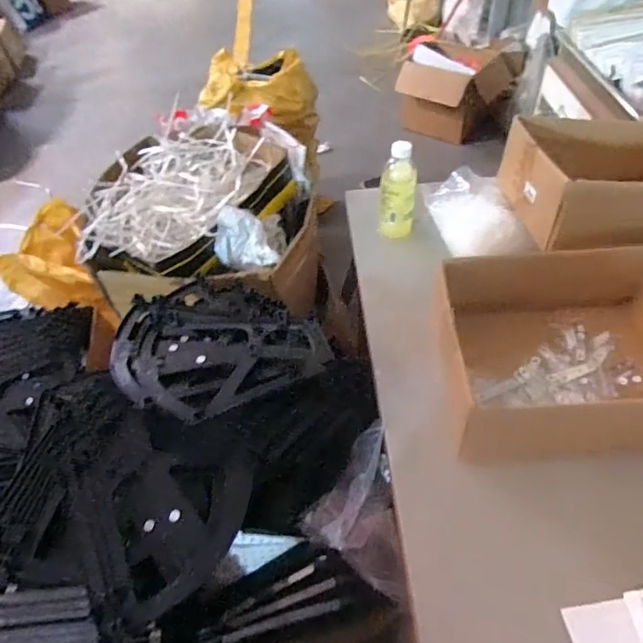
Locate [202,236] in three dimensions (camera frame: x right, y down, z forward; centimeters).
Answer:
(-20.2, -14.5, 82.8)

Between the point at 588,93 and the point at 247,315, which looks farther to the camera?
the point at 588,93

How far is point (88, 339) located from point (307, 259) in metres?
0.579

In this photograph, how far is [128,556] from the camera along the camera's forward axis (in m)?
0.557

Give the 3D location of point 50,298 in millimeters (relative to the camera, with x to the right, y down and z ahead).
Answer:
(-752, -65, 1358)

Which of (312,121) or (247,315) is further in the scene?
(312,121)

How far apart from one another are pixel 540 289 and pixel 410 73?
6.534ft

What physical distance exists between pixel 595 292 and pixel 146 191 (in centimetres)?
76.1

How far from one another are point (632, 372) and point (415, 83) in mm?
2087

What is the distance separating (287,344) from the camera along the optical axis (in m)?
0.668

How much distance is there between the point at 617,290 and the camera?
0.715 metres

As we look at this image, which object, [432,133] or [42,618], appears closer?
[42,618]

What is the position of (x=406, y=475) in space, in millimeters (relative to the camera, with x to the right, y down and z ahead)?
(104, 190, 603)

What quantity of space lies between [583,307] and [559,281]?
0.176 feet

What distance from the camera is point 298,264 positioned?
891 mm

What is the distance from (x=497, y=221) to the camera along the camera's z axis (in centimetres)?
81.9

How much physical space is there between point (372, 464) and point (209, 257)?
465 millimetres

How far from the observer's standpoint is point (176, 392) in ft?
1.978

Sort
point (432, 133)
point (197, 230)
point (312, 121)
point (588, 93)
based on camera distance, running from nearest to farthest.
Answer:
point (197, 230), point (588, 93), point (312, 121), point (432, 133)

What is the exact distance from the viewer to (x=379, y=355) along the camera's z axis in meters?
0.717

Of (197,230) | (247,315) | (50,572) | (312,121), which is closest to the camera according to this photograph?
(50,572)

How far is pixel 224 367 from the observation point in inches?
24.87

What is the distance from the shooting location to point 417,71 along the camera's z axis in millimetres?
2354
